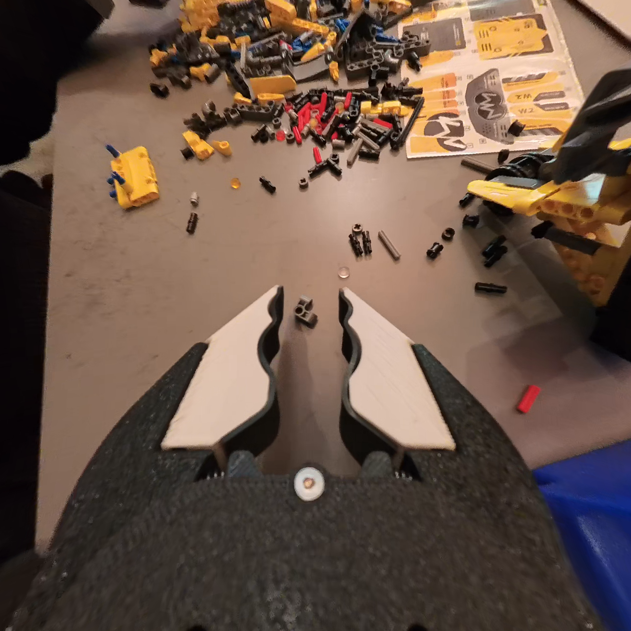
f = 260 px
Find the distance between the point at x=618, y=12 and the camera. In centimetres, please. 21 centimetres
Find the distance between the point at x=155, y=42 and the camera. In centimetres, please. 29 centimetres
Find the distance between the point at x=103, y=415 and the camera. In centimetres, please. 17 centimetres
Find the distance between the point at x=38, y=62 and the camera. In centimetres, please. 29 centimetres
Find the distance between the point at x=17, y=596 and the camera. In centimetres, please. 15 centimetres
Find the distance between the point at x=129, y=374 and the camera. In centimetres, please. 18 centimetres
